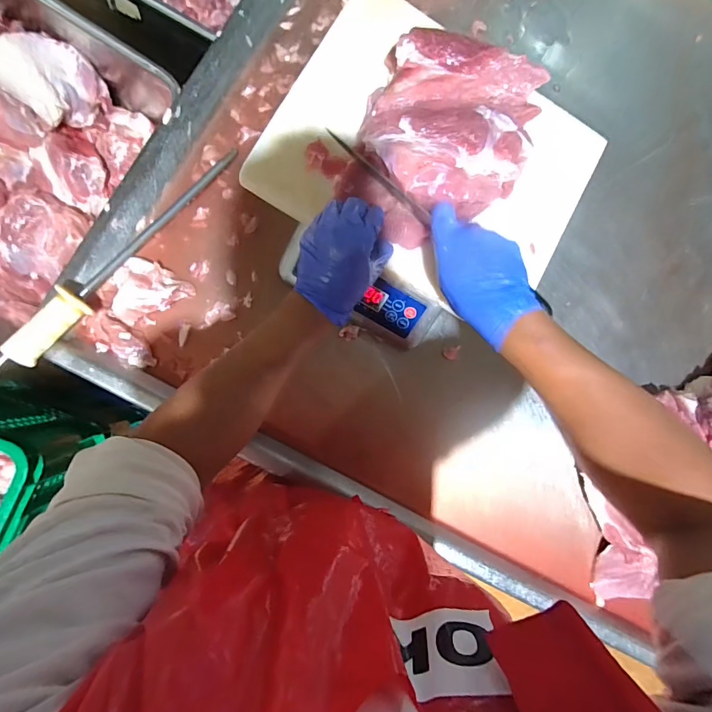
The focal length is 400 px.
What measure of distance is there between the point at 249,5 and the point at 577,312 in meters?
0.686

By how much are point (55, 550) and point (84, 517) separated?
0.094 ft

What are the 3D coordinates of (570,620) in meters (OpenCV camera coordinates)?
(0.117, 0.144, 0.214)

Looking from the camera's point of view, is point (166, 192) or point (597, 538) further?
point (597, 538)

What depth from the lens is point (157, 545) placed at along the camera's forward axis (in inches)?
10.41

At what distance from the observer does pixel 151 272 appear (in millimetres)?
546

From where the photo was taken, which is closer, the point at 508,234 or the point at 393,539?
the point at 393,539

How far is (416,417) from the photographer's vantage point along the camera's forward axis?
0.617 m

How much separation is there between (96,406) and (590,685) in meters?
1.023

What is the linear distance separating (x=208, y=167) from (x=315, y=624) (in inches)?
23.05

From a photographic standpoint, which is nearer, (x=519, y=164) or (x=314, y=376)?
(x=519, y=164)

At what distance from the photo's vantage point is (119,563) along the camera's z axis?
0.774 ft

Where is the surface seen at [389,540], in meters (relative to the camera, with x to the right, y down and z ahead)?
(0.029, 0.166, 0.355)

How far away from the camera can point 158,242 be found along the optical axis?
562 millimetres

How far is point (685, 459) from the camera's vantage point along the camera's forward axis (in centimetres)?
28.3

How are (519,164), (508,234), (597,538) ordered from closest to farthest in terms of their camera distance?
1. (519,164)
2. (508,234)
3. (597,538)

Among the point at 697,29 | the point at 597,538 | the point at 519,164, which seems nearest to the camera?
the point at 519,164

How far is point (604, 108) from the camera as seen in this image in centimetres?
68.6

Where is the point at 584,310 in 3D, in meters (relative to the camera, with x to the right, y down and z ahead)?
(0.381, -0.075, 0.661)

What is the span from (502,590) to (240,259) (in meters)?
0.619

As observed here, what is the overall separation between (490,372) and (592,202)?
34.2cm

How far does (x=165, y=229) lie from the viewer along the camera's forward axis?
1.855 feet

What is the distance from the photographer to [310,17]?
0.614 meters
